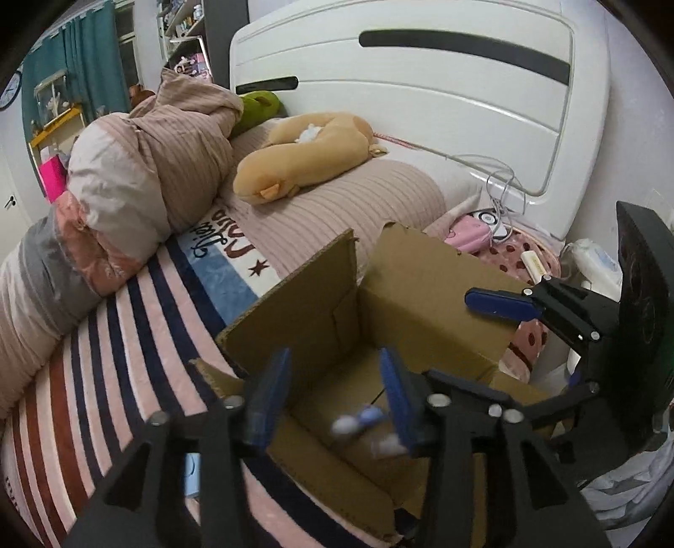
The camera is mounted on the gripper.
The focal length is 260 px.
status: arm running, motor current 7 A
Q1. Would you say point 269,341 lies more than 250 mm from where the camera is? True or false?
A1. false

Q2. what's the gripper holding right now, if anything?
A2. it isn't holding anything.

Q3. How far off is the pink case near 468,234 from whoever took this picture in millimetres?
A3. 386 mm

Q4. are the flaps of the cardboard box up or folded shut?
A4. the flaps are up, so you can see inside the box.

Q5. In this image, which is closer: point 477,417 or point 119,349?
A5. point 477,417

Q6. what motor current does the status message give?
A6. the motor current is 7 A.

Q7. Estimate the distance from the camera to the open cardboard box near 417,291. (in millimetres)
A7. 212 mm

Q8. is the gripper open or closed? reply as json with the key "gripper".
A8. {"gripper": "open"}

